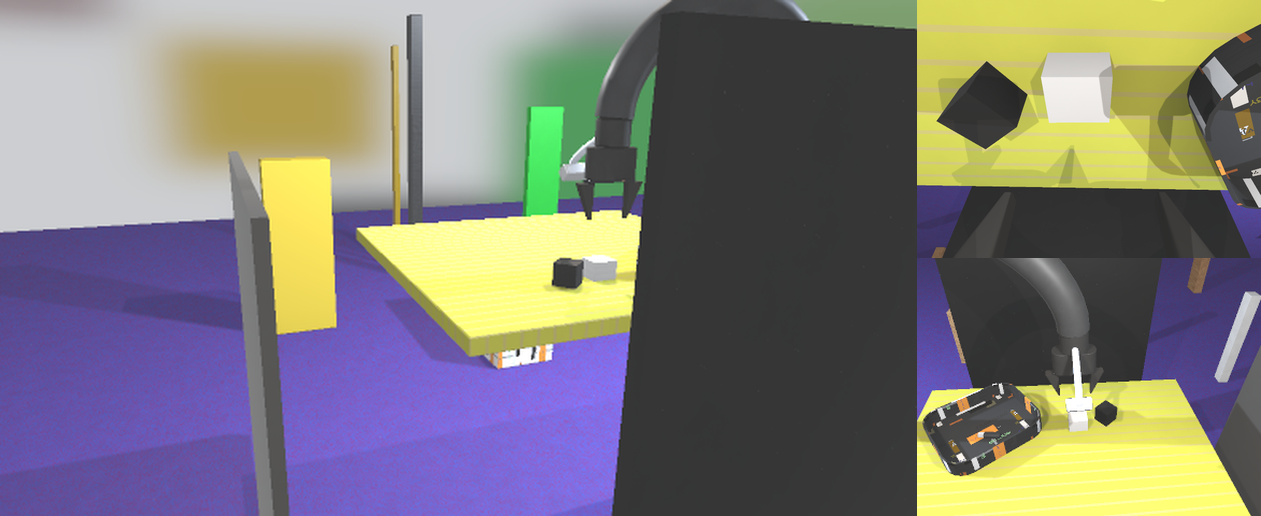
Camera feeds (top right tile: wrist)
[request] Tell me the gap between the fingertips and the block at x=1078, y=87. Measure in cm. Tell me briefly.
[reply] I estimate 7.6 centimetres.
